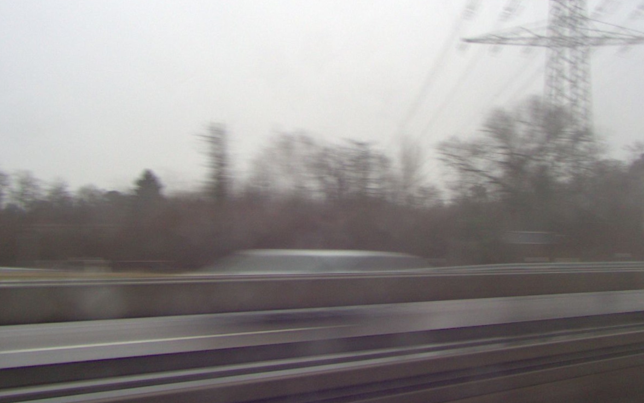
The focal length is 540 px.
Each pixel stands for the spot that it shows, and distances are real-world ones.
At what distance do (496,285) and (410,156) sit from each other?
6877cm

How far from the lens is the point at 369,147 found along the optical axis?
55064 millimetres

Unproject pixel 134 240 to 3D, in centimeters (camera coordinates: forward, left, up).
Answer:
(4855, 1714, -339)

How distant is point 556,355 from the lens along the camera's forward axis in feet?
14.0

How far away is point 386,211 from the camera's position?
48.1 meters

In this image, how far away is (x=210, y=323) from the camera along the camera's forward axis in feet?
9.76

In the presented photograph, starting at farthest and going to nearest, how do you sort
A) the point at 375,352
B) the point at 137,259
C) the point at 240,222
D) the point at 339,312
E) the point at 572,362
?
the point at 240,222 → the point at 137,259 → the point at 572,362 → the point at 375,352 → the point at 339,312

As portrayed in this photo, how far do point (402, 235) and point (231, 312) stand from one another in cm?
4439

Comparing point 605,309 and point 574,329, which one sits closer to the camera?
point 574,329

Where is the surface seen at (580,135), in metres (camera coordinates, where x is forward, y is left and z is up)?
(53.55, -25.05, 6.12)

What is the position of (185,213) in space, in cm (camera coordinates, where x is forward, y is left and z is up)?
(4761, 1218, -101)

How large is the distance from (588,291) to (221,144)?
51.5 metres

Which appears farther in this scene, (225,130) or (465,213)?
(225,130)

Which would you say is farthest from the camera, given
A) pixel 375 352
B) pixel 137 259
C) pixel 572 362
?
pixel 137 259

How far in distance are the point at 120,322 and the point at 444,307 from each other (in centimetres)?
242

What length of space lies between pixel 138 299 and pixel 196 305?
1.00ft

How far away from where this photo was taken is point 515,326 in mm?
5159

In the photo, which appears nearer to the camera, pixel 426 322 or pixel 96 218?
pixel 426 322

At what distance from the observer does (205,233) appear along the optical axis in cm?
4682

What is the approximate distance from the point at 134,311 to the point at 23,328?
0.52 m

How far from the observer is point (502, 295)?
13.7ft

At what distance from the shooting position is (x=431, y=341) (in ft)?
14.3

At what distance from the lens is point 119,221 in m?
55.6
